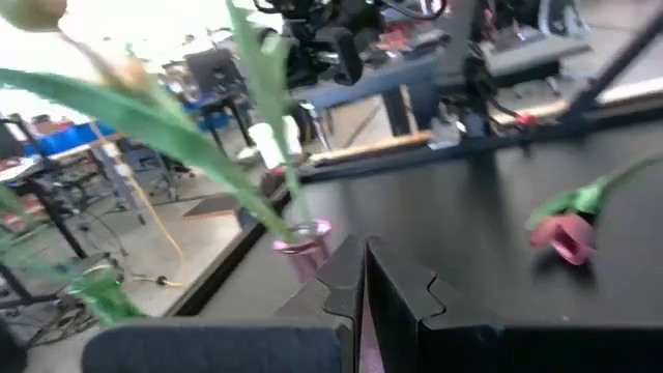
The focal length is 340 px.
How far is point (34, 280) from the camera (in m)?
2.753
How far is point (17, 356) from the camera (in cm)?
193.1
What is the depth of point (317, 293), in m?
0.066
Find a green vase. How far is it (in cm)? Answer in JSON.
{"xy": [95, 288], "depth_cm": 28.7}
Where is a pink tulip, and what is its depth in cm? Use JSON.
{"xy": [565, 232], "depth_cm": 30.1}
